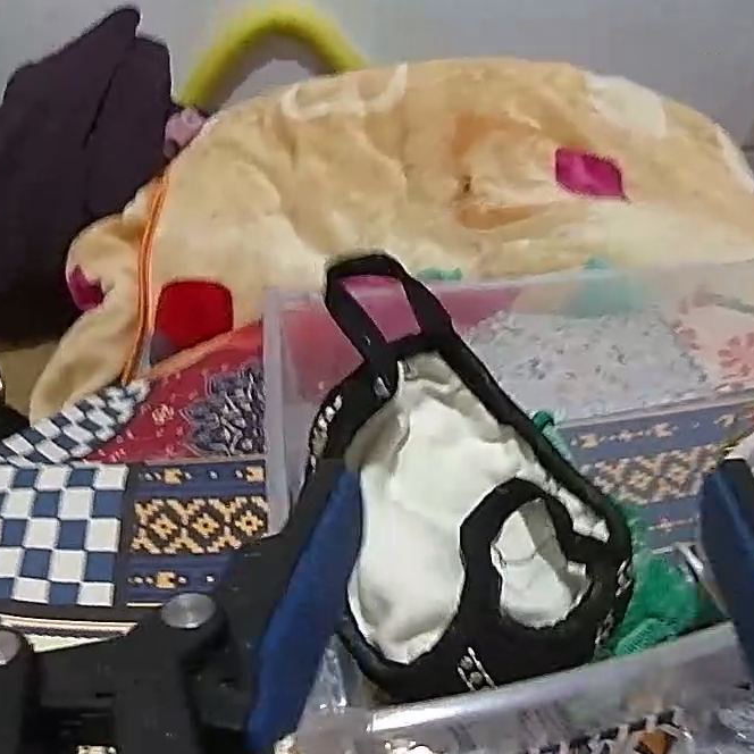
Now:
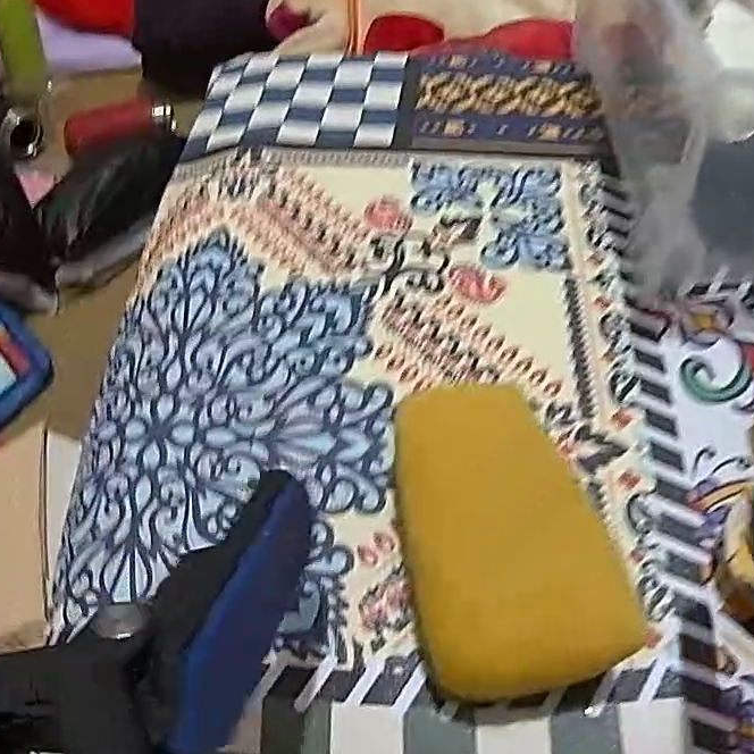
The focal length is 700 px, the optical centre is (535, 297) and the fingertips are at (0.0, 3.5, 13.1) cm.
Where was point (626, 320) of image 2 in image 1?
out of view
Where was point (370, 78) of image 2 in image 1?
[91, 507]
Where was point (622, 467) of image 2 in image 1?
out of view
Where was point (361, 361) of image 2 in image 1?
out of view
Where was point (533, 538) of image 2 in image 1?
out of view
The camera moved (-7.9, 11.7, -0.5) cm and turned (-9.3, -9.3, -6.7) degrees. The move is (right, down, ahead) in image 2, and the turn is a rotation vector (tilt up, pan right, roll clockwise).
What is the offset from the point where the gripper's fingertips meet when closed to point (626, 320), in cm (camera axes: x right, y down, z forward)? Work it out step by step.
Same point in image 1: out of view, so can't triangulate
Depth by eye ≈ 20.2 cm
Right of the camera = (x - centre x) * depth / focal length = (626 - 535) * 20.2 / 700 = 2.6 cm
Down from the camera = (y - centre y) * depth / focal length = (320 - 297) * 20.2 / 700 = 0.7 cm
Offset = (right, down, depth) - fingertips = (2.6, 0.7, 20.2) - (0.0, 3.5, 13.1) = (2.6, -2.8, 7.1) cm
If I closed now, would that point be between the fingertips? no
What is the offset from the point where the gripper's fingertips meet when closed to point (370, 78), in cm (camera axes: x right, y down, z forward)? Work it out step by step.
Same point in image 1: (91, 507)
Lens distortion: too large to triangulate
Depth by eye ≈ 27.8 cm
Right of the camera ≈ -6.9 cm
Down from the camera ≈ -9.2 cm
Offset = (right, down, depth) - fingertips = (-6.9, -9.2, 27.8) - (0.0, 3.5, 13.1) = (-6.9, -12.7, 14.7) cm
If I closed now, would that point be between the fingertips? no
